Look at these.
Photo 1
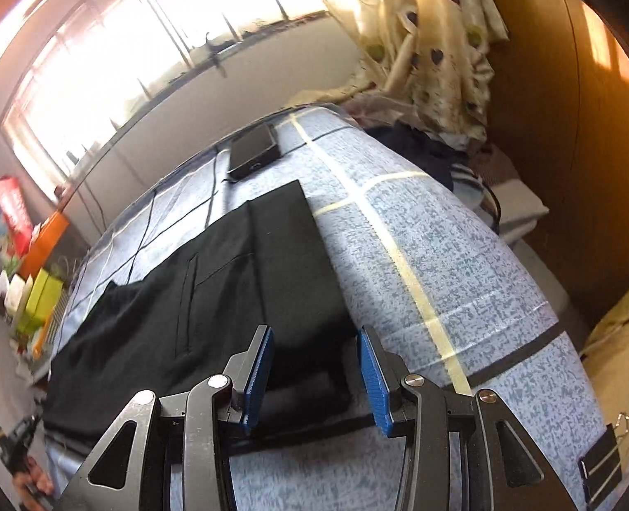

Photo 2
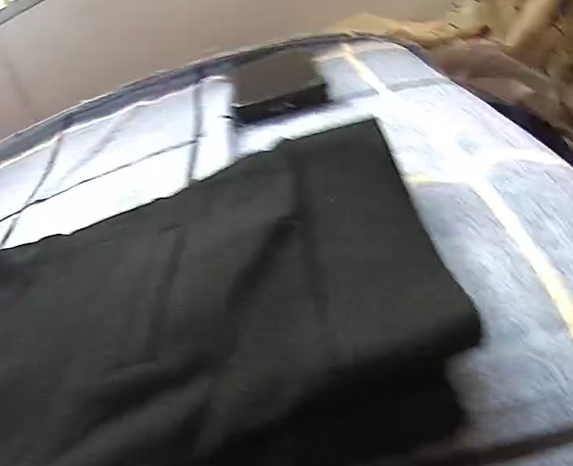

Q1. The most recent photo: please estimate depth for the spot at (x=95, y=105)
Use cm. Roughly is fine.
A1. The spot at (x=95, y=105) sits 53 cm from the camera.

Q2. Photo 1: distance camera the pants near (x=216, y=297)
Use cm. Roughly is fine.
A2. The camera depth at the pants near (x=216, y=297) is 16 cm.

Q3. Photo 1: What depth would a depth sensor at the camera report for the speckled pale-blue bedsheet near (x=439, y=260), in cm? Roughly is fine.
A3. The image puts the speckled pale-blue bedsheet near (x=439, y=260) at a depth of 14 cm.

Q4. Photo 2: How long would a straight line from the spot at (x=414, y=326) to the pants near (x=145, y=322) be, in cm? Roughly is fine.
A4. The real-world distance between the spot at (x=414, y=326) and the pants near (x=145, y=322) is approximately 10 cm.

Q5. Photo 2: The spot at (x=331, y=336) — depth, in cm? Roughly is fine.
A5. The spot at (x=331, y=336) is at a depth of 15 cm.

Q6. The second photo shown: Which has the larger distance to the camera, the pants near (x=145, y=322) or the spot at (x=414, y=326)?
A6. Between the pants near (x=145, y=322) and the spot at (x=414, y=326), the greater distance from the camera belongs to the pants near (x=145, y=322).

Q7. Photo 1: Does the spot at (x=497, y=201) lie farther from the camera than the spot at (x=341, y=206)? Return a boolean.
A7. true

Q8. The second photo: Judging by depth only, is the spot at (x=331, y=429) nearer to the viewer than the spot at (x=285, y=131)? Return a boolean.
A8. true

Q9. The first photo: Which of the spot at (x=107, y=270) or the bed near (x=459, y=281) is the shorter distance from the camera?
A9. Looking at the spot at (x=107, y=270) and the bed near (x=459, y=281), what sits nearer the lens is the bed near (x=459, y=281).

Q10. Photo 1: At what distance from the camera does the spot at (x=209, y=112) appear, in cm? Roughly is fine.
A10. The spot at (x=209, y=112) appears at a camera distance of 56 cm.

